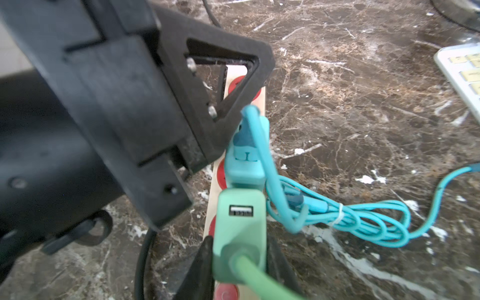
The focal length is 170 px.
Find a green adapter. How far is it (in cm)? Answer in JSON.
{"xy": [240, 223], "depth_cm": 8.0}
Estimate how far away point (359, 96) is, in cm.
19.2
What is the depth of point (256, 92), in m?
0.10
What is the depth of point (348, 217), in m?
0.13
